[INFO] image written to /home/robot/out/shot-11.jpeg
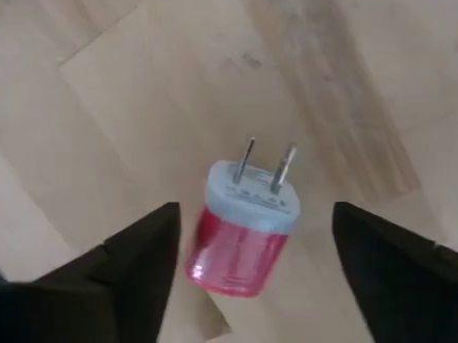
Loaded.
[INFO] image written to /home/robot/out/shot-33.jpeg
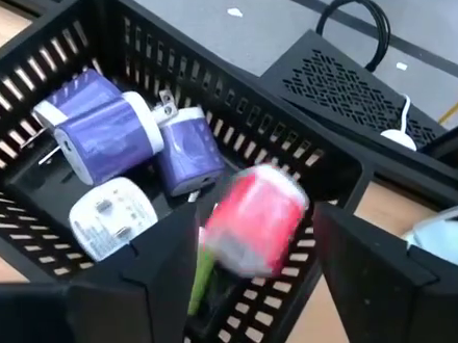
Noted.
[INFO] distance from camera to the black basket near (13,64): 0.141 meters
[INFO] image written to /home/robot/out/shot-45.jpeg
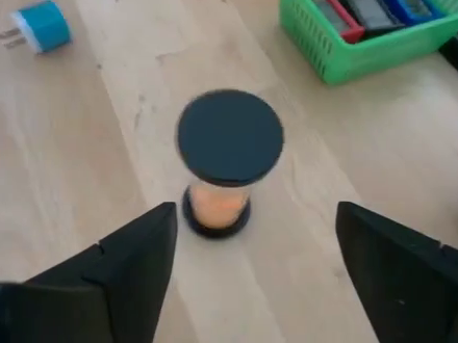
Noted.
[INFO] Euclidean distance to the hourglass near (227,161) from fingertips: 0.036 meters
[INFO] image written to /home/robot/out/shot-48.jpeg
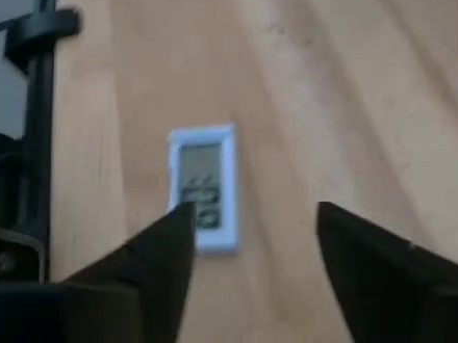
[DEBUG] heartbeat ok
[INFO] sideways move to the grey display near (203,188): left by 0.021 meters
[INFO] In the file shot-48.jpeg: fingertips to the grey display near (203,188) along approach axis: 0.059 meters
